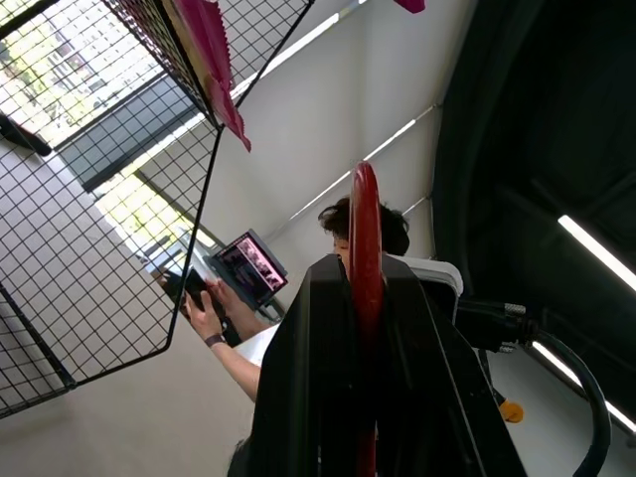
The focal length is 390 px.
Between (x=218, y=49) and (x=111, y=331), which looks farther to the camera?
(x=111, y=331)

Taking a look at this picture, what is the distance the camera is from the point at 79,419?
0.258 m

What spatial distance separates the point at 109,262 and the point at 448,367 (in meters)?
0.543

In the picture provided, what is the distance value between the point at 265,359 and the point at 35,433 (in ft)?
0.778

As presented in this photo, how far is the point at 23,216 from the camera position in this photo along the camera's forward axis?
397 mm

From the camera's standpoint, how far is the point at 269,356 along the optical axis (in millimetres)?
66

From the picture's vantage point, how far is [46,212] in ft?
1.494

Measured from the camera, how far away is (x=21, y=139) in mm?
527

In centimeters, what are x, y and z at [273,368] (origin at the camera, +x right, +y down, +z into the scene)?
(-0.7, 2.1, 6.3)

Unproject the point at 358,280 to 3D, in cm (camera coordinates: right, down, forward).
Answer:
(0.7, 0.8, 7.2)

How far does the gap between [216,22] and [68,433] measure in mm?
256

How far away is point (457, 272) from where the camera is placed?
177mm

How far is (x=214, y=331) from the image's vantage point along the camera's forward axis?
0.818 meters

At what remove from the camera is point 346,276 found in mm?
79

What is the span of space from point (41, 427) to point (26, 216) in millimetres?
261

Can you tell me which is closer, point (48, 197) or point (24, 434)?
point (24, 434)

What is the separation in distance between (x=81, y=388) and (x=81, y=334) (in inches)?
2.51

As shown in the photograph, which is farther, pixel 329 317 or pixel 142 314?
pixel 142 314

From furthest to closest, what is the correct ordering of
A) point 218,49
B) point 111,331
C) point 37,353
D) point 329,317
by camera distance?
point 111,331 → point 37,353 → point 218,49 → point 329,317

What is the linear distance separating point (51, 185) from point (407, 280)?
60.3cm

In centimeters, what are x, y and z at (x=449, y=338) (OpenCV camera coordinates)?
(2.2, 1.7, 6.5)

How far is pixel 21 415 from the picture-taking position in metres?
0.222

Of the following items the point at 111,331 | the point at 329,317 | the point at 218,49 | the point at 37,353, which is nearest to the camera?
the point at 329,317
